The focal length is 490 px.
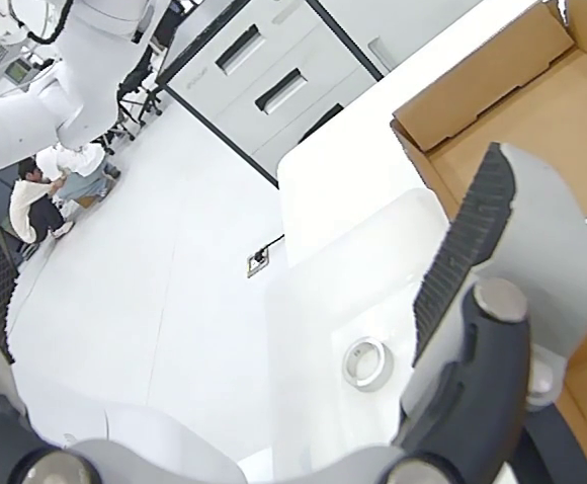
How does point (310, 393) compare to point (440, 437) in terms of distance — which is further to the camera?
point (310, 393)

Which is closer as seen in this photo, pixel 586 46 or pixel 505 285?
pixel 505 285

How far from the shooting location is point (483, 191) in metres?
0.100

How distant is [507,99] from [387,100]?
0.213 meters

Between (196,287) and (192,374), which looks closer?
(192,374)

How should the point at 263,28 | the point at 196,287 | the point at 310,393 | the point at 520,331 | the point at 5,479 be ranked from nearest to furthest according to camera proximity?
the point at 5,479 → the point at 520,331 → the point at 310,393 → the point at 263,28 → the point at 196,287

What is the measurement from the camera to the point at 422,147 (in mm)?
594

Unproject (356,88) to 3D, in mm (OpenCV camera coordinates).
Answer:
(127, -331, 1040)

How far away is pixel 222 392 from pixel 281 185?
49.19 inches

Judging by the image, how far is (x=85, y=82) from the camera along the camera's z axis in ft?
1.640

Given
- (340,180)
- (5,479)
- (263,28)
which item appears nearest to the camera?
(5,479)

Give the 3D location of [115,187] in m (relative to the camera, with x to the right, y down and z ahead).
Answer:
(-1.706, -0.489, 4.398)

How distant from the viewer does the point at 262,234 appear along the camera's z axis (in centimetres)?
226.1

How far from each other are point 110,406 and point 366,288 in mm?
295

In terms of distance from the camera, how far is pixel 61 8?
0.394 m

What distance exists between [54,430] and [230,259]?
1.938m

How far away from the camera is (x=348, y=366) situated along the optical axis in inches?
20.10

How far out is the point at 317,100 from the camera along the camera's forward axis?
104.7 cm

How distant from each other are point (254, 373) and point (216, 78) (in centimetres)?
115.2

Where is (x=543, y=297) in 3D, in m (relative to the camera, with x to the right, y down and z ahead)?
(0.042, 0.009, 0.088)

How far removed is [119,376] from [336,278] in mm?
2295

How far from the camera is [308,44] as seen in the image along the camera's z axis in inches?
37.77

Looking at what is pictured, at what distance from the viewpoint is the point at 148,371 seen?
2.352m
